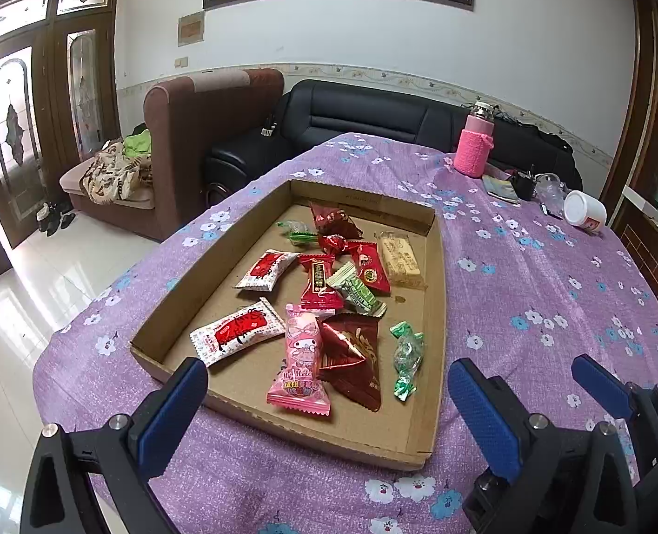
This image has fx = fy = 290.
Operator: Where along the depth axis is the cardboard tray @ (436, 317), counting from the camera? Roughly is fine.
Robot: 22 centimeters
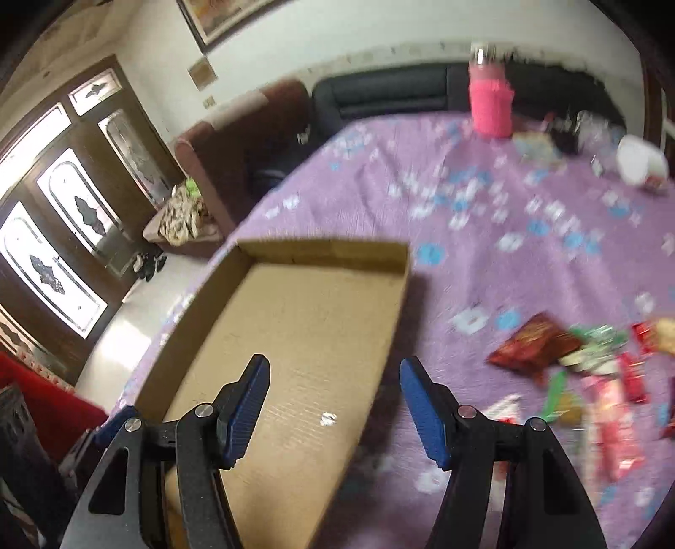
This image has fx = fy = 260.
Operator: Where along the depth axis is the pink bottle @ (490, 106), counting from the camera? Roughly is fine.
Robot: 30 centimeters
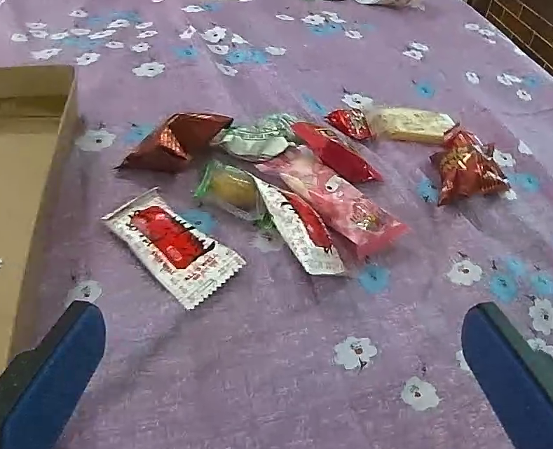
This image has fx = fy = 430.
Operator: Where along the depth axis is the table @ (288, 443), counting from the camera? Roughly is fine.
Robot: 16 centimeters
